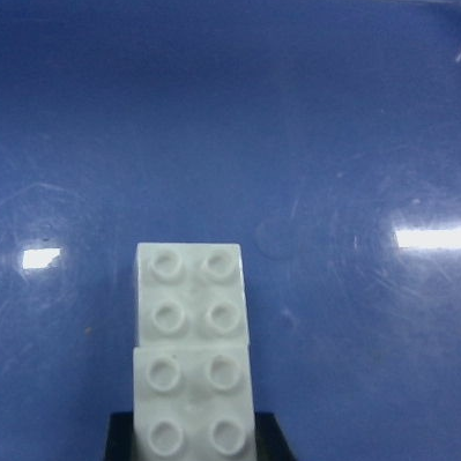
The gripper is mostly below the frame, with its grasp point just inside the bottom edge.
sideways offset of the tiny white square plastic brick at 190,282 from fingertips - 0.1cm to the left
Tool tip up/down in camera frame to the tiny white square plastic brick at 190,282 - up
